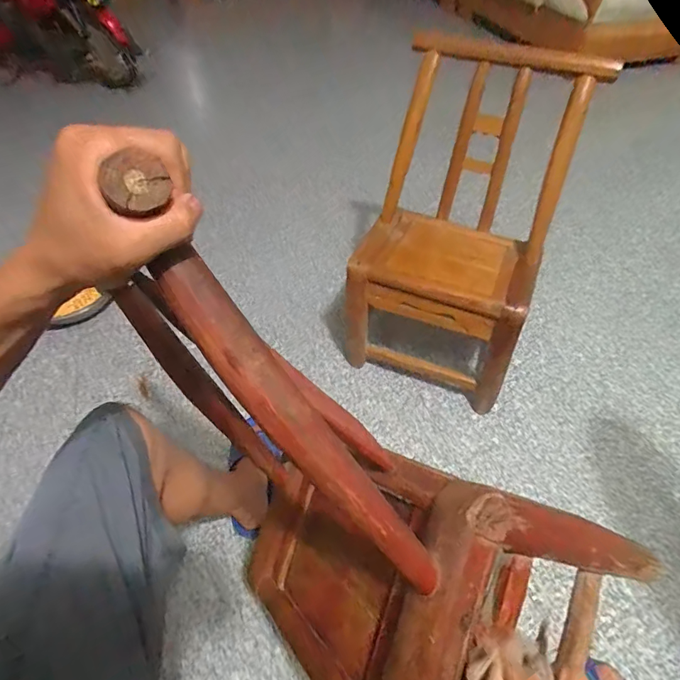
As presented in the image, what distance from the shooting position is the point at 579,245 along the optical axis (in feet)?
4.46

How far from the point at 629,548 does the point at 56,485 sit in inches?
23.43

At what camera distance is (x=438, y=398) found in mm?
1039

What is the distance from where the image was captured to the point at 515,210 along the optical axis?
144.4 cm

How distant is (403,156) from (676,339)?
841 millimetres

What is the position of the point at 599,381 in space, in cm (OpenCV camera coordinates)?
(62.2, 10.0, 106.0)

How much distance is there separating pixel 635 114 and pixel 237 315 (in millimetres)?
2398

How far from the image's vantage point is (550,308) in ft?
3.98

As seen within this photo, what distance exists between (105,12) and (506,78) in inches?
84.49

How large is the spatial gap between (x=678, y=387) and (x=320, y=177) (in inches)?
51.62

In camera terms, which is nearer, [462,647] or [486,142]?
[462,647]

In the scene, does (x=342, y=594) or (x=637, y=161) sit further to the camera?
(x=637, y=161)

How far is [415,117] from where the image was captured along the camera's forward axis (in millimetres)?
896

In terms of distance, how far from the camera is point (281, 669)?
0.72 meters

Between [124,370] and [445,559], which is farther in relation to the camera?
[124,370]

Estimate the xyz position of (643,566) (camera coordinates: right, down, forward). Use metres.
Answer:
(0.327, 0.244, 0.476)

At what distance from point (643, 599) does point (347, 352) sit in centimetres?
75.3

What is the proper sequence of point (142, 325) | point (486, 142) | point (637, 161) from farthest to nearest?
point (637, 161) → point (486, 142) → point (142, 325)

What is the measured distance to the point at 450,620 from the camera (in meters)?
0.35

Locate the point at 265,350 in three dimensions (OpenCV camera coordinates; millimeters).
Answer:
(-49, 7, 292)

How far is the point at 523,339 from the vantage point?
1.14m

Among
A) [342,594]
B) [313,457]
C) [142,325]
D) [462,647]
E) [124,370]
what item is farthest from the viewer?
[124,370]

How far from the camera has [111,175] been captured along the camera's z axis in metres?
0.22
